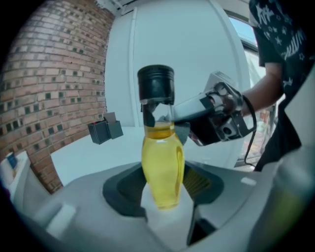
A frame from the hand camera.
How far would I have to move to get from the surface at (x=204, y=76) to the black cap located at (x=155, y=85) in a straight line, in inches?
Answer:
roughly 24.2in
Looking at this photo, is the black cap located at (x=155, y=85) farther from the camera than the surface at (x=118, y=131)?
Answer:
no
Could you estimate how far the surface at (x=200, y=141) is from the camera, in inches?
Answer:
roughly 5.4in
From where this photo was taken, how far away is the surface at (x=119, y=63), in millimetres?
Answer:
roughly 550mm
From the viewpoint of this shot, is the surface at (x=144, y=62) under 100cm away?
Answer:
yes
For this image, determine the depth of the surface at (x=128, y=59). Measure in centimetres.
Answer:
roughly 50.6cm
